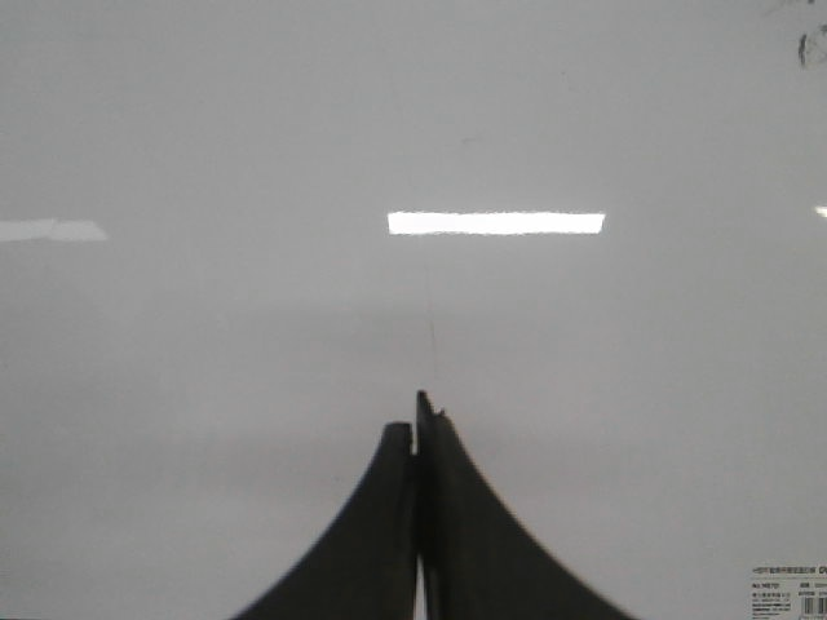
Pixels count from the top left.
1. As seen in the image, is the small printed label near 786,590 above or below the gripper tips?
Below
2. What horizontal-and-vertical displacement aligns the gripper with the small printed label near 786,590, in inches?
Right by 7.2in; down by 7.0in
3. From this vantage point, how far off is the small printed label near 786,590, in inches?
12.5in
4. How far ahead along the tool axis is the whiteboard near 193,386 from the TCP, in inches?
7.5in
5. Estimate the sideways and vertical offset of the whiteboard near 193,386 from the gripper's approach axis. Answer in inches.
Left by 4.5in; down by 3.4in
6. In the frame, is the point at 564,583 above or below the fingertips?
Below
